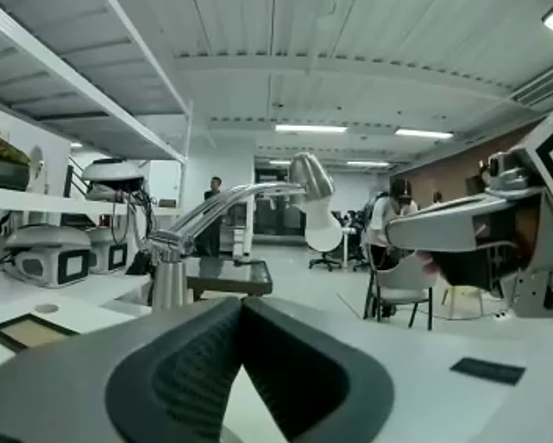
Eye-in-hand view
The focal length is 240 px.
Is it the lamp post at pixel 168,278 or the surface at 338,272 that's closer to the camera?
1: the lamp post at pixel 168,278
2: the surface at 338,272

1

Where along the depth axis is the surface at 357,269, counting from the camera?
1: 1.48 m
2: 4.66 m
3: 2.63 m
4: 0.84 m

2

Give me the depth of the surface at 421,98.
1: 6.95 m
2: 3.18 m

2

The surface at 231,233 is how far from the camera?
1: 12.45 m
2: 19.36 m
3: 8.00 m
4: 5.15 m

4

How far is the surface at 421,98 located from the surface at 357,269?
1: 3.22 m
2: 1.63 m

1

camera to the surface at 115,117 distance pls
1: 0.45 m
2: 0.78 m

2

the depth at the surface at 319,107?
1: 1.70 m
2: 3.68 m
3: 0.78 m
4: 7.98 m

2

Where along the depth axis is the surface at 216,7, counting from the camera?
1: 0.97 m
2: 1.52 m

2

